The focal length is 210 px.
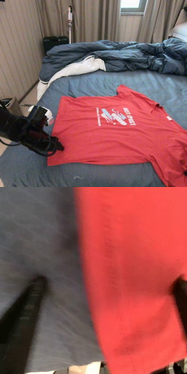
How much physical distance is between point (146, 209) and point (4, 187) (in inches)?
2.41

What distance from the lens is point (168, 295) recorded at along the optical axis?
0.417 ft

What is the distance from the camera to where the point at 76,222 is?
9.4cm

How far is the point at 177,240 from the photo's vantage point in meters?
0.108

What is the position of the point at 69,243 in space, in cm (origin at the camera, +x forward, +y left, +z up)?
(10.0, 1.2, 1.8)

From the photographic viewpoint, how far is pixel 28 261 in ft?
0.333

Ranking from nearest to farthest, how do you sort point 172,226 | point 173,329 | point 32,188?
point 32,188, point 172,226, point 173,329

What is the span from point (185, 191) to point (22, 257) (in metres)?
0.082

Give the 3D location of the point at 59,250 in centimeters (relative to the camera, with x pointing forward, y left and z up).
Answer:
(10.0, 1.6, 1.5)

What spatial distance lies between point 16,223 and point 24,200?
0.034 feet

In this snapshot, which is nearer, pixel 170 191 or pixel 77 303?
pixel 170 191

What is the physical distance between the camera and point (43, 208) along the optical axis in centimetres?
8.8

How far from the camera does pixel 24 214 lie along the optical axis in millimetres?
87

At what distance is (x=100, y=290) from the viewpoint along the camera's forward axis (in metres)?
0.109

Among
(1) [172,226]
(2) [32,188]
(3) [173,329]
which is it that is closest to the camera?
(2) [32,188]

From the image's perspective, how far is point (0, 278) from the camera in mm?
102

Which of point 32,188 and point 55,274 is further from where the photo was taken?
point 55,274

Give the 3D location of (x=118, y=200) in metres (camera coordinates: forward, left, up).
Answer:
(0.090, -0.010, 0.034)

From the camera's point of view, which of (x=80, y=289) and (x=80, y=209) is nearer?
(x=80, y=209)

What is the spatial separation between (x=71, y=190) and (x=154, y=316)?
0.090 m

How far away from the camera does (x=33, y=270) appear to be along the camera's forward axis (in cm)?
10.5

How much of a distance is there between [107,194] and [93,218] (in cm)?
1.1
